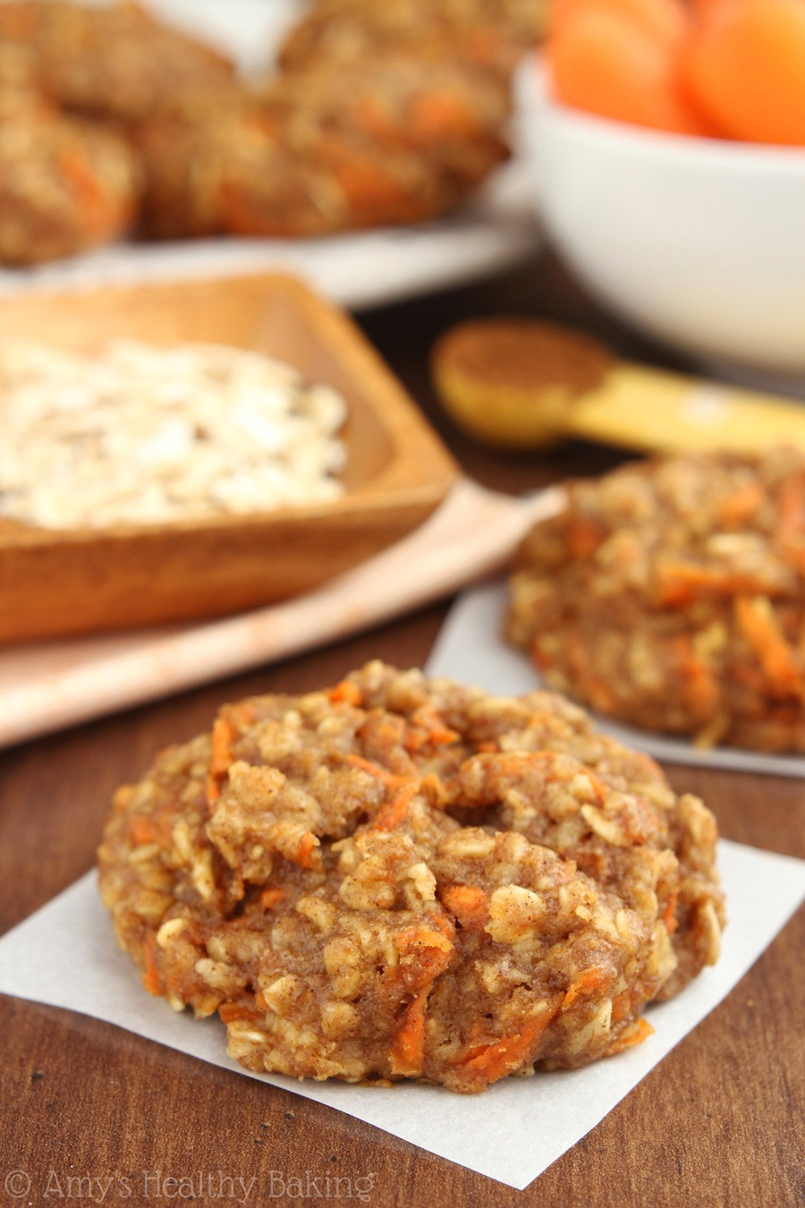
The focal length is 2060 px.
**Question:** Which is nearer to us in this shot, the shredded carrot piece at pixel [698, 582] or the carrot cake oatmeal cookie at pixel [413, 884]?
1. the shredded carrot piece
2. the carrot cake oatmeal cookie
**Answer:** 2

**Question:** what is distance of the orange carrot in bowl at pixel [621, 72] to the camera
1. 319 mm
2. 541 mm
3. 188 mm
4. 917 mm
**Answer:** 1

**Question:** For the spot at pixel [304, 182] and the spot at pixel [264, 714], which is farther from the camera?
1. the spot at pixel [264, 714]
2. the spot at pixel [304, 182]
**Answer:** 2

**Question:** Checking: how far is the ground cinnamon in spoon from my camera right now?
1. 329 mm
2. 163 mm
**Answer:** 1

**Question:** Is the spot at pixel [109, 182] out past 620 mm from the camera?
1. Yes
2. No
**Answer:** 2

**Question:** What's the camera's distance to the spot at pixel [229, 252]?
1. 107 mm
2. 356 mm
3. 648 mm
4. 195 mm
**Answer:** 2

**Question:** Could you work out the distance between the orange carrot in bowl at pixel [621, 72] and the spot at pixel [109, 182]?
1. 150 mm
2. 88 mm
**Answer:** 2

